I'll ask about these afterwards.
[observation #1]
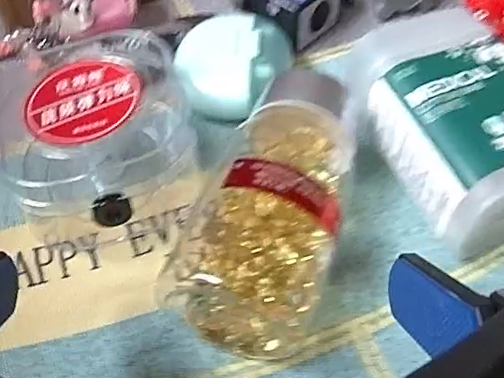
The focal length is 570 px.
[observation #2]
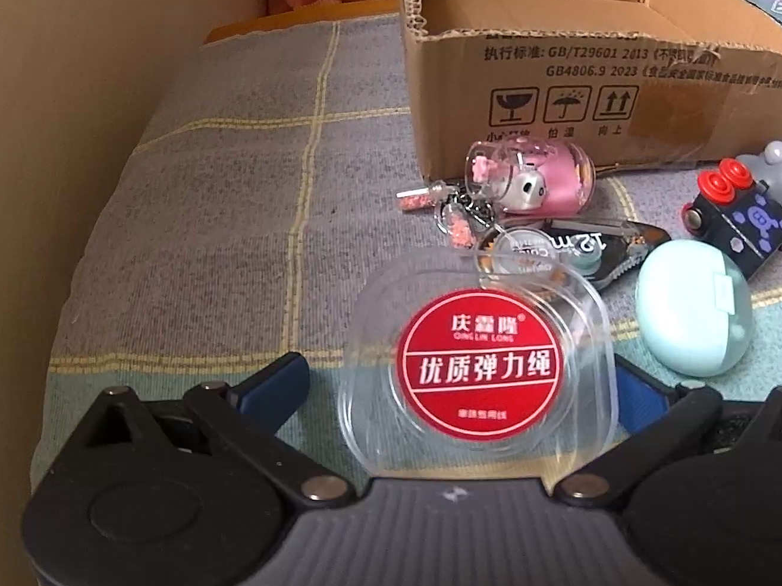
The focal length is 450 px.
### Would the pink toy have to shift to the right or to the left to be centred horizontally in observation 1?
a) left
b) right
b

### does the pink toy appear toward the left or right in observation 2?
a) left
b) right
b

